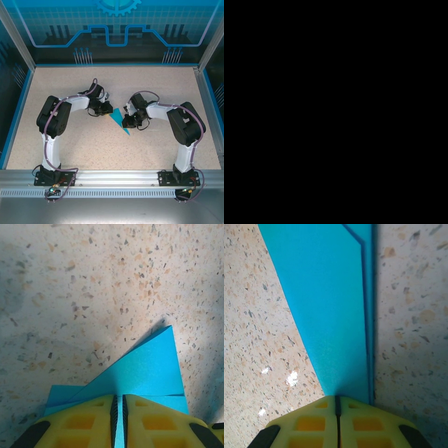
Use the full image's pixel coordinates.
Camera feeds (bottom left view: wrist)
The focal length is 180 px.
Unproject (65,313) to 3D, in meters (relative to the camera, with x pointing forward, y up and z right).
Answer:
(0.069, 0.008, -0.018)

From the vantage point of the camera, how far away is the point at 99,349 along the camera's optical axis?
3.21 inches

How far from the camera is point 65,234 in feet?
0.204

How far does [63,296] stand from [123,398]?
0.054 metres

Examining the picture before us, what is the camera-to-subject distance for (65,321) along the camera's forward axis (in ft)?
0.229

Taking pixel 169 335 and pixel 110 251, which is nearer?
pixel 110 251

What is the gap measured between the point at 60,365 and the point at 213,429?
15.5 cm

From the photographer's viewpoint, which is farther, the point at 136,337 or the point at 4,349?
the point at 136,337

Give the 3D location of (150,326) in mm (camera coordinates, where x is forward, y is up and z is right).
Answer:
(97, 5, 21)

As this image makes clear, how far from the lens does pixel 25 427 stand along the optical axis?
0.230 ft

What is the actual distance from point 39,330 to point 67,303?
0.014 meters

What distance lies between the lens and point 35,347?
66 millimetres

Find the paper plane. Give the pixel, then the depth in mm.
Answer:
[149, 368], 102 mm

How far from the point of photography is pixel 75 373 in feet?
0.255

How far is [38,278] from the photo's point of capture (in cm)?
6.1

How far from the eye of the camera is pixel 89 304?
2.90 inches

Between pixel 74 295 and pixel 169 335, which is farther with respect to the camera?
pixel 169 335

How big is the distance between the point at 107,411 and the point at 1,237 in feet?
0.223
